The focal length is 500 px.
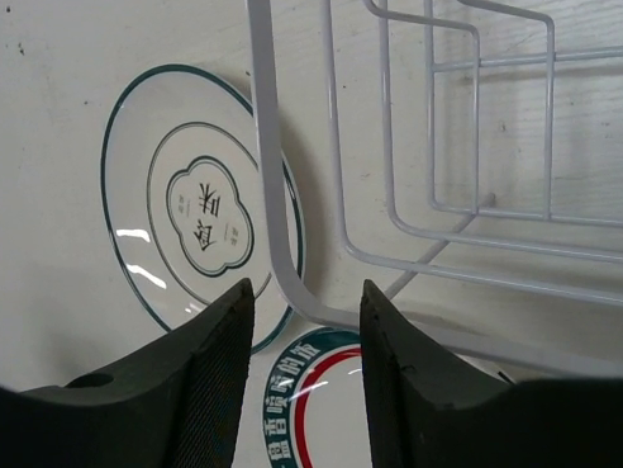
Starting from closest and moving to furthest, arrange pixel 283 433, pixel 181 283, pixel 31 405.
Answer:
pixel 31 405 → pixel 283 433 → pixel 181 283

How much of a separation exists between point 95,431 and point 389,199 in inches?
8.97

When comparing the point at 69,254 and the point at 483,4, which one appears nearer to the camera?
the point at 483,4

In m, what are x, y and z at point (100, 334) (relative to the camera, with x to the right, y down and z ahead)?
(-0.213, 0.101, 0.504)

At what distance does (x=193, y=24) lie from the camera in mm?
325

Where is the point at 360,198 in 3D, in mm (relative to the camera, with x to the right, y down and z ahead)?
(27, -20, 278)

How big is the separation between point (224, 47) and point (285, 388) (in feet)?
0.719

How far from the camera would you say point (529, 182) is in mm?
220

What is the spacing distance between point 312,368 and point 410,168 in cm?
13.7

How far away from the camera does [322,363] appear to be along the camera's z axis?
11.84 inches

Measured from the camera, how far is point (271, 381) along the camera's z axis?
0.316m

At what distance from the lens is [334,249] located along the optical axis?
0.297 meters

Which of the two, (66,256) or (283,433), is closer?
(283,433)

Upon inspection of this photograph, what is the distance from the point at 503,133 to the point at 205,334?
17.6 cm

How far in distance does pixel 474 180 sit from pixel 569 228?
1.86 inches

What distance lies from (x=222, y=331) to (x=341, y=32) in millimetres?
204

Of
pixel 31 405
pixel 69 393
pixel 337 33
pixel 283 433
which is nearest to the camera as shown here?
pixel 31 405

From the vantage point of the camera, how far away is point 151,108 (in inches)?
13.78

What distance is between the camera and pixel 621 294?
0.208 m

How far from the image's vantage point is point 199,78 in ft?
0.999

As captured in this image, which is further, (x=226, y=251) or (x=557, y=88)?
(x=226, y=251)

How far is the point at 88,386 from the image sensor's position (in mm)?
73

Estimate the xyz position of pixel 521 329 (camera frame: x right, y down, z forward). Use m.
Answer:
(0.102, 0.046, 0.238)
